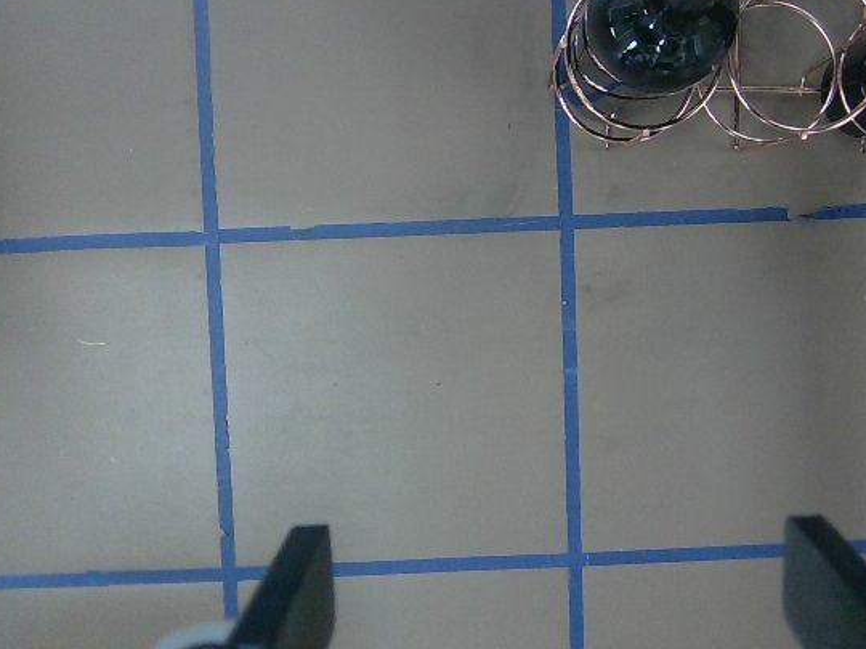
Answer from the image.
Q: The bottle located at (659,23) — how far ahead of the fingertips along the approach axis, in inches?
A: Around 7.0 in to go.
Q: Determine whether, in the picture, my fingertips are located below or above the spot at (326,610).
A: In the picture, the fingertips are above the spot at (326,610).
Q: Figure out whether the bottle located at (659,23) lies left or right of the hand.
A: Pretty sure it's right.
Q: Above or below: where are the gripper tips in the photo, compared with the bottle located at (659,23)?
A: The gripper tips appear below the bottle located at (659,23) in the photo.
